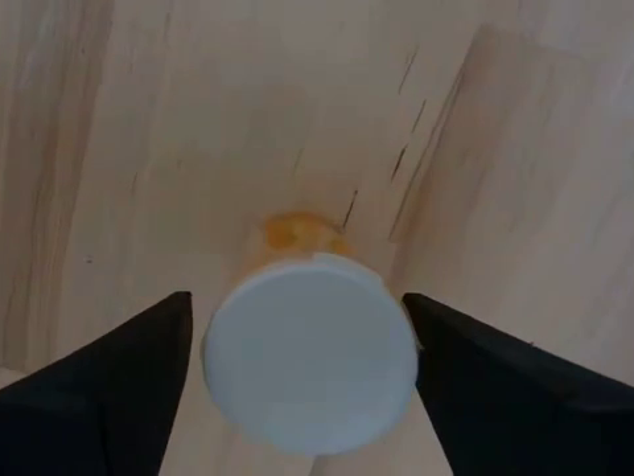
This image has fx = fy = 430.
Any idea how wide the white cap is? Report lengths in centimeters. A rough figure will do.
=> Looks like 4 centimetres.
